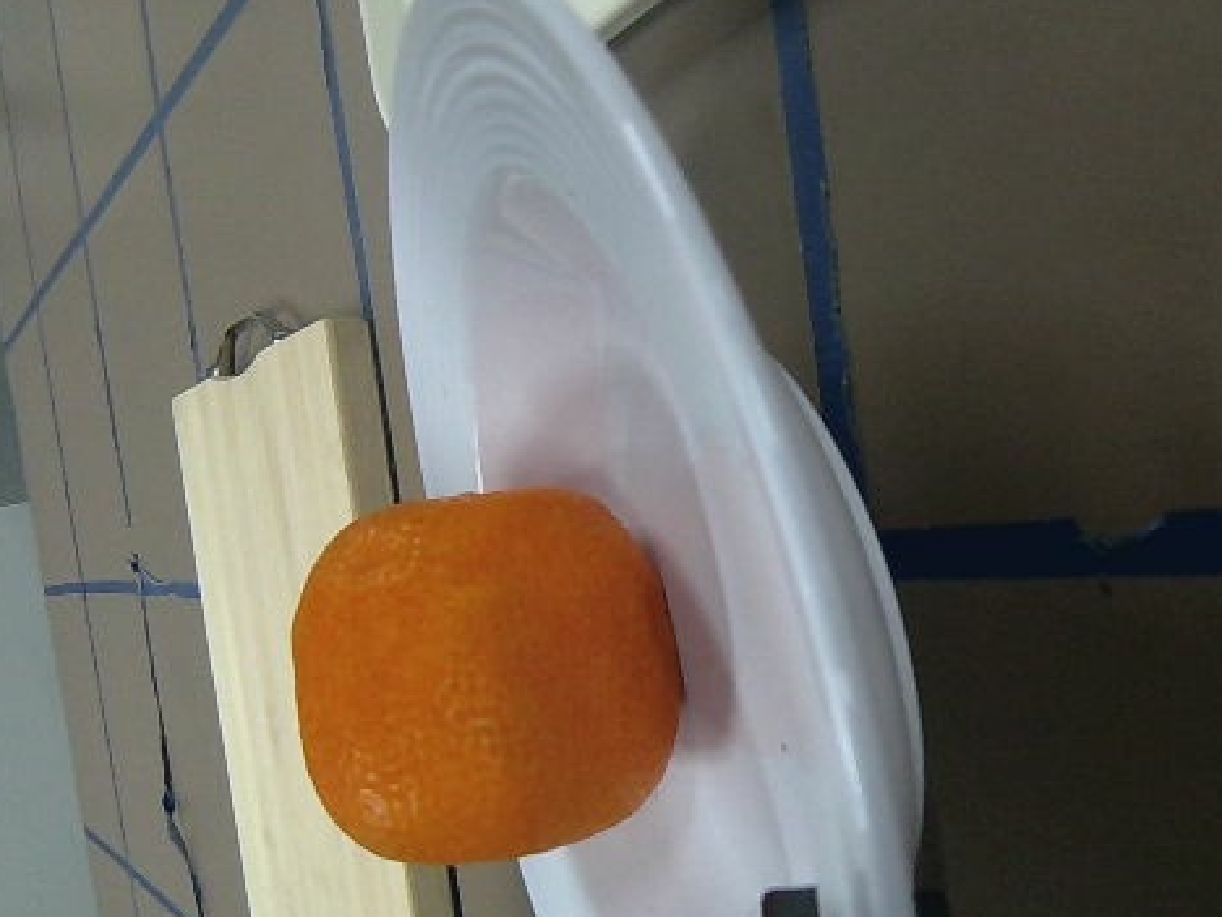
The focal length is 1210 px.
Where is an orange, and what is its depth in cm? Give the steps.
Position in the image: (486, 672)
Opposite edges: (298, 701), (674, 651)
Size in pixels = √((674 − 298)² + (701 − 651)²) = 379 px
Real size ≈ 6.2 cm
Depth = focal length × real size / size in pixels = 1210 × 6.2 / 379 = 19.8 cm
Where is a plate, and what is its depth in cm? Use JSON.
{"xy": [586, 353], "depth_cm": 22.6}
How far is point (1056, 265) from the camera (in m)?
0.189
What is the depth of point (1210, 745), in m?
0.180
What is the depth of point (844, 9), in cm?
21.8
